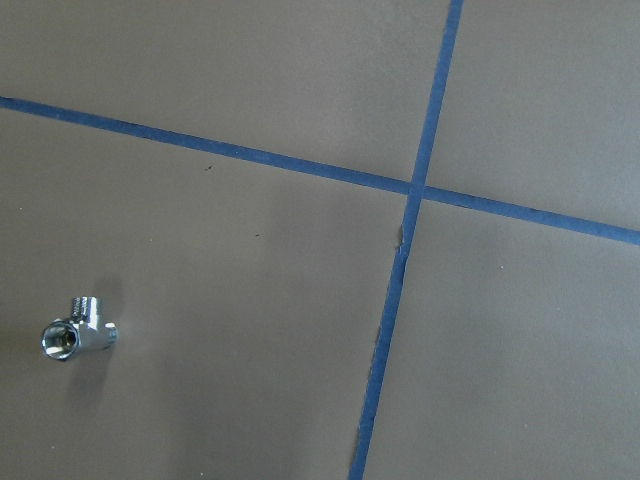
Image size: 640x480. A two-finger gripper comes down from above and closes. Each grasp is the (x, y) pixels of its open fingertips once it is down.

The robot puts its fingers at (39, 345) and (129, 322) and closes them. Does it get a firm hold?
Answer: Yes

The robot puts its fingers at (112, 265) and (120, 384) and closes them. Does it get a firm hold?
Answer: No

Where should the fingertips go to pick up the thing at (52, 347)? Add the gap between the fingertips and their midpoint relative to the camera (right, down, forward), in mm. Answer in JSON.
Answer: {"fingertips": [[39, 338], [129, 322]], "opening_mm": 64, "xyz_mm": [-163, 64, 318]}

